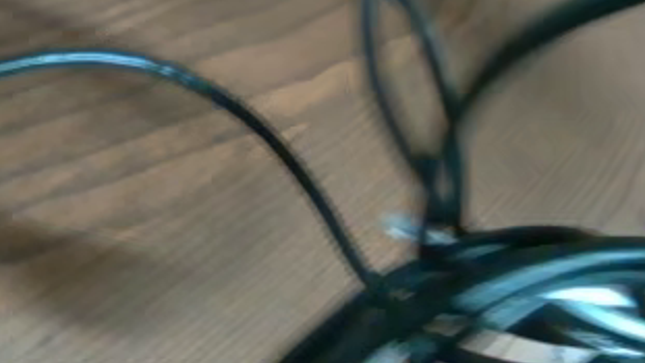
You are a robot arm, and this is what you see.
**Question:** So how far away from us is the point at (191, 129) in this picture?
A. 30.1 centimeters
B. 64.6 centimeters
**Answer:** A

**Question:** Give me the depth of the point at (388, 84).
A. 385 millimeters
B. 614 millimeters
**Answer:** A

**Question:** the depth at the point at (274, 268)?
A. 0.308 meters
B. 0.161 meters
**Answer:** A

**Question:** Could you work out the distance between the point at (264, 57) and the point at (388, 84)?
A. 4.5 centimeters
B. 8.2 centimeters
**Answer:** B

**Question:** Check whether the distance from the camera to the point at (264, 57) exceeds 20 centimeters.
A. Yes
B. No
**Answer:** A

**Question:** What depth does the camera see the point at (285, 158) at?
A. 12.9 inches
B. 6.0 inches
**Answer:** A

